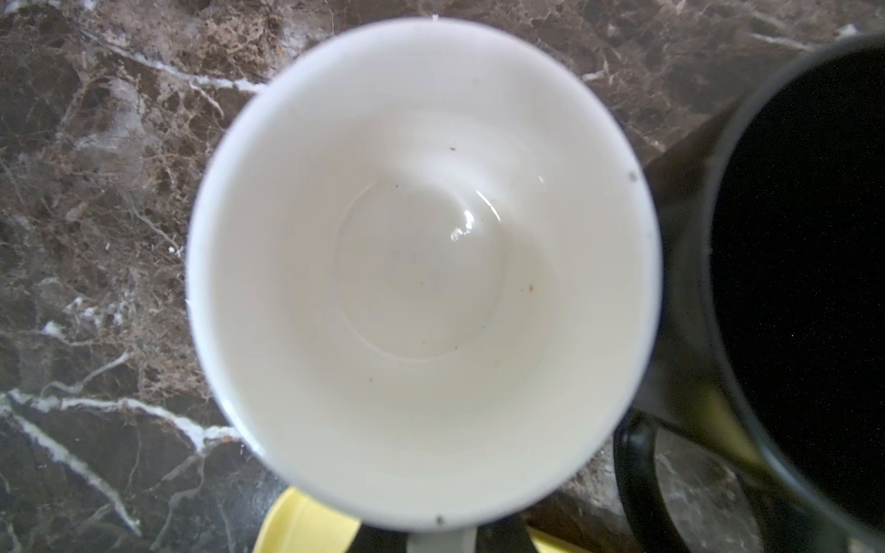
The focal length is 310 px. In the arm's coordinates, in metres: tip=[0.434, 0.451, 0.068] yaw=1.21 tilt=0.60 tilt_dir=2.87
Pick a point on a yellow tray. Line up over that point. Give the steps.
Yellow tray: pixel (302, 526)
Spot straight below the gripper: (438, 450)
Error right in the image: about -0.063 m
Error up in the image: about -0.046 m
Image right, in the arm's axes = (cos(yaw), sin(yaw)) = (cos(1.21), sin(1.21)) = (0.353, 0.936)
Image up, in the arm's axes = (-sin(yaw), cos(yaw)) = (-0.936, 0.353)
Move = error right * image right + error up * image up = -0.063 * (0.353, 0.936) + (-0.046) * (-0.936, 0.353) = (0.021, -0.075) m
New position = tip + move = (0.434, 0.451) + (0.021, -0.075) = (0.455, 0.376) m
Length of the move = sqrt(0.021^2 + (-0.075)^2) = 0.078 m
Lined up to begin with (within 0.02 m)? 0.078 >= 0.02, so no
